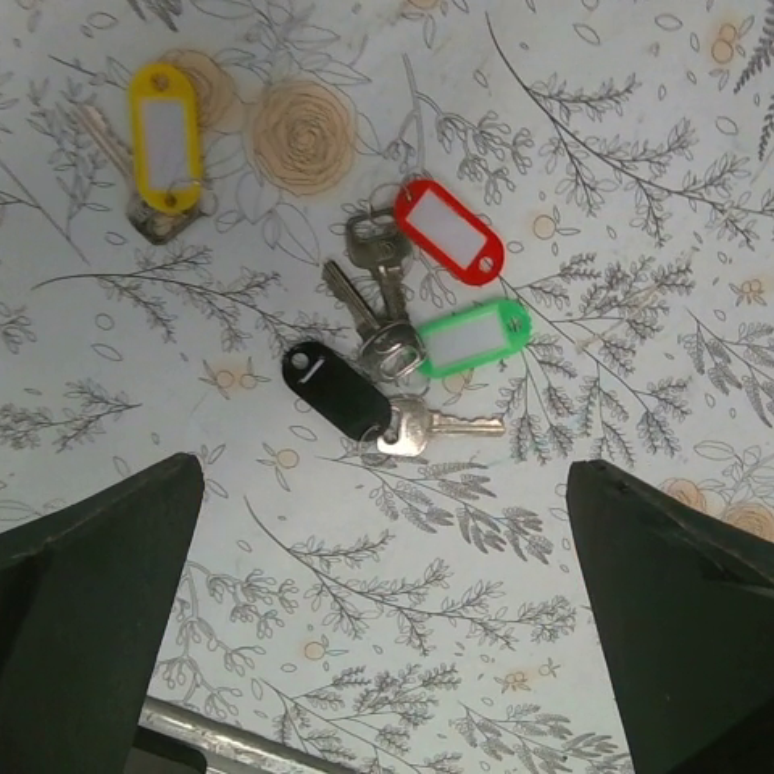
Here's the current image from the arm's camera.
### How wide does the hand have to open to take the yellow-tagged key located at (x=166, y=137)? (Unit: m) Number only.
0.023

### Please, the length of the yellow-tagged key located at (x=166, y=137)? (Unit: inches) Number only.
2.0

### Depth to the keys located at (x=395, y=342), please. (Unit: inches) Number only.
9.6

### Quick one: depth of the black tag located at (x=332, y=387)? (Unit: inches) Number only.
9.5

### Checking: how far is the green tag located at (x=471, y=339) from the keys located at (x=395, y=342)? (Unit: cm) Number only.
3.0

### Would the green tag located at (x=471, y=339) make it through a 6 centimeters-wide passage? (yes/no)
yes

